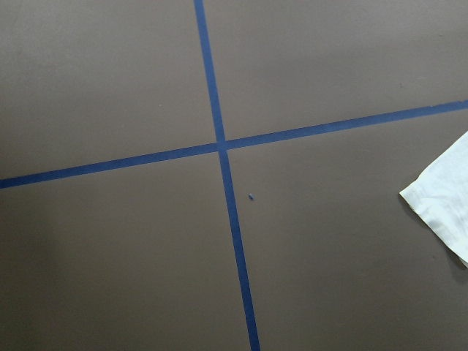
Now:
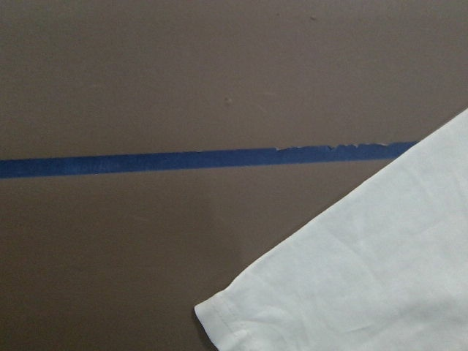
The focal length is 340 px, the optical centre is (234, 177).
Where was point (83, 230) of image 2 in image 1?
[338, 158]
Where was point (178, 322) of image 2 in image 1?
[392, 201]
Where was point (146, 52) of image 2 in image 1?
[358, 67]
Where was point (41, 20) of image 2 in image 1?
[306, 59]
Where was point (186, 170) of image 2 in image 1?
[385, 122]
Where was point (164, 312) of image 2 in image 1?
[384, 196]
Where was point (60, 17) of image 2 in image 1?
[315, 56]
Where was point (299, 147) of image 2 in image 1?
[443, 103]
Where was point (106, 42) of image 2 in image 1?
[338, 65]
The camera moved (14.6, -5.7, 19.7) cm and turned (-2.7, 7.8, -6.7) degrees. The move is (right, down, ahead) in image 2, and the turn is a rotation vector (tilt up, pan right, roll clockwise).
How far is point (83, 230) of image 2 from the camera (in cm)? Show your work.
Same point in image 1: (338, 158)
Lens distortion: small
With the camera's turn undone = (338, 158) rotated by (2.7, -7.8, 6.7) degrees = (292, 152)
Shift in x = 292 - 83 = 209 px
Pixels from centre = 292 - 234 = 58 px
Depth = (focal length · move right - pixels from centre · move ahead) / shift = (340 · 14.6 - 58 · 19.7) / 209 = (4964 - 1142.6) / 209 = 3821.4 / 209 = 18.3 cm
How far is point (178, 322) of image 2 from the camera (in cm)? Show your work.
Same point in image 1: (392, 201)
Lens distortion: small
With the camera's turn undone = (392, 201) rotated by (2.7, -7.8, 6.7) degrees = (336, 199)
Shift in x = 336 - 178 = 158 px
Pixels from centre = 336 - 234 = 102 px
Depth = (focal length · move right - pixels from centre · move ahead) / shift = (340 · 14.6 - 102 · 19.7) / 158 = (4964 - 2009.4) / 158 = 2954.6 / 158 = 18.7 cm
